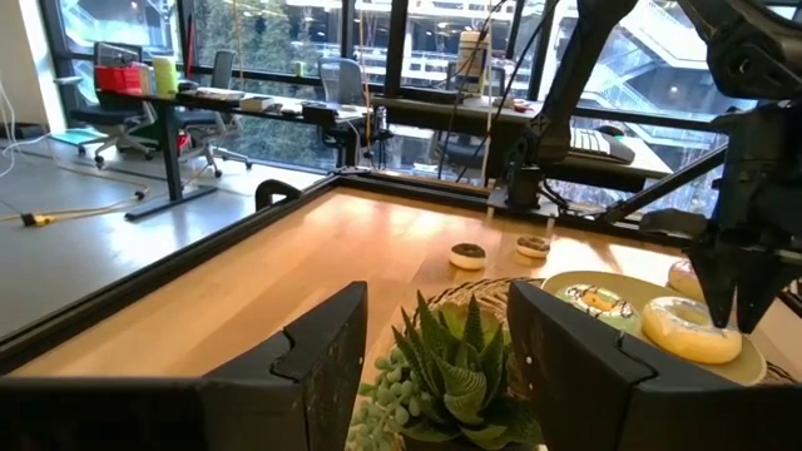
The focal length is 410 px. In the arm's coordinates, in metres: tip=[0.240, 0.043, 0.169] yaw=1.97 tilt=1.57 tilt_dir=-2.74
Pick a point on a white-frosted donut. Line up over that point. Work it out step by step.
White-frosted donut: at (681, 330)
Where the gripper would land: below the picture
Offset right in the picture: about 0.268 m
Offset up in the picture: about 0.230 m
Picture right, in the arm's axes = (cos(yaw), sin(yaw)) = (cos(1.97), sin(1.97)) = (-0.389, 0.921)
Picture up, in the arm's axes = (-sin(yaw), cos(yaw)) = (-0.921, -0.389)
Move = offset right * picture right + offset up * picture up = 0.268 * (-0.389, 0.921) + 0.230 * (-0.921, -0.389) = (-0.316, 0.157) m
Target = tip + move = (0.240, 0.043) + (-0.316, 0.157) = (-0.076, 0.200) m
Distance to move = sqrt((-0.316)^2 + 0.157^2) = 0.353 m
Lined up before the move (within 0.02 m)? 0.353 >= 0.02, so no
